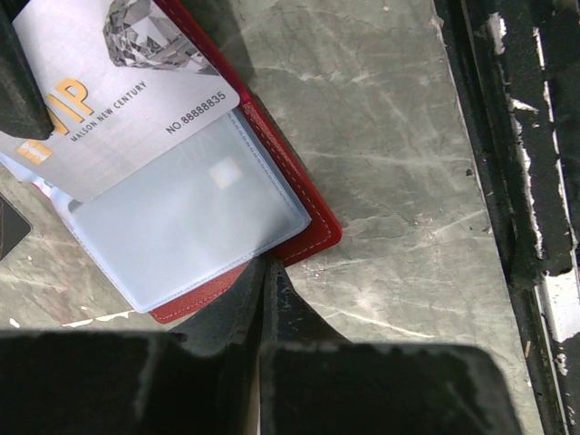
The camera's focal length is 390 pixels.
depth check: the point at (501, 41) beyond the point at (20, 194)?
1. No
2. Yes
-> 1
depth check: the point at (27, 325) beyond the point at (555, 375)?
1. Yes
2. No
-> 1
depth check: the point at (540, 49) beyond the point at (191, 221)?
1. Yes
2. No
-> 2
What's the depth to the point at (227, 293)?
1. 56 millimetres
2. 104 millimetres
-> 2
